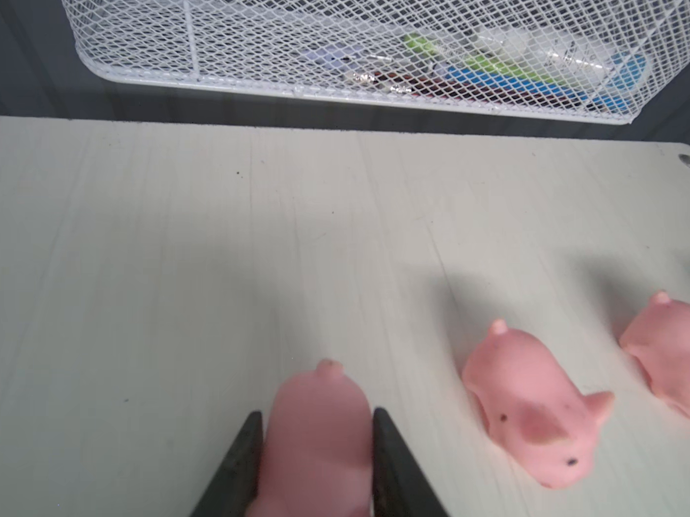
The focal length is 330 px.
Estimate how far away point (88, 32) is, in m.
0.170
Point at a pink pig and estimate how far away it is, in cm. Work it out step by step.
Position in the image: (543, 420)
Opposite edges: (504, 448), (562, 369)
Apparent size = √((562 - 504)² + (448 - 369)²) = 98 px
Real size ≈ 3.2 cm
Distance from the camera = focal length · real size / apparent size = 330 · 3.2 / 98 = 10.8 cm
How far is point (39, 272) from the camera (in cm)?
12.8
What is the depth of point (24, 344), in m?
0.115
